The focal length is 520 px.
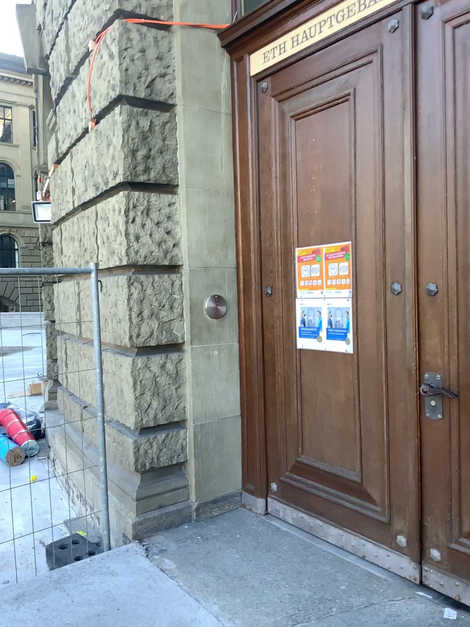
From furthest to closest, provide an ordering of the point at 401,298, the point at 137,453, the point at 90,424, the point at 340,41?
the point at 90,424
the point at 137,453
the point at 340,41
the point at 401,298

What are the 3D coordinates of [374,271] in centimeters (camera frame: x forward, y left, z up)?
(267, -72, 18)

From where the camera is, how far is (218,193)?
3408mm

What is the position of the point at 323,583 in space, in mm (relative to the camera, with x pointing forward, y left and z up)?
(2592, -446, -1380)

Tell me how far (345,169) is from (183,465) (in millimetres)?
2085

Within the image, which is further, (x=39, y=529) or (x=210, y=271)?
(x=39, y=529)

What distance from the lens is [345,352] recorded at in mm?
2846

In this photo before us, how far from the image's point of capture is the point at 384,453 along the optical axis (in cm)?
268

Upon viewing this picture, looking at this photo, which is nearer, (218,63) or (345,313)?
(345,313)

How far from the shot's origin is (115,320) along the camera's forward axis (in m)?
3.16

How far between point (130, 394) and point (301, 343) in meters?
1.10

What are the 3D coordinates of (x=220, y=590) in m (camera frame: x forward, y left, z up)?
(2.56, 0.07, -1.40)

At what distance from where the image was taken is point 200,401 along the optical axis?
3.41 meters

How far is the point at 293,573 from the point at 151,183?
7.71 feet

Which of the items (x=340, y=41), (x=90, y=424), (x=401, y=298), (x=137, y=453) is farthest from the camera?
(x=90, y=424)

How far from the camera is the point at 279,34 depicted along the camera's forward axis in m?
3.11

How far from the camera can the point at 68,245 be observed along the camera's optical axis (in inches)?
169

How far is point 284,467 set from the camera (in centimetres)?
329

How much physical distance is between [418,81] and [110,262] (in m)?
2.13

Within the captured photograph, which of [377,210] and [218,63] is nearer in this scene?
[377,210]

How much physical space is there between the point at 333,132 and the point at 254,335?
1348mm

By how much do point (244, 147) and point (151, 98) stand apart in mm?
662

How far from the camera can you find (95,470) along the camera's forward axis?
3.74 meters
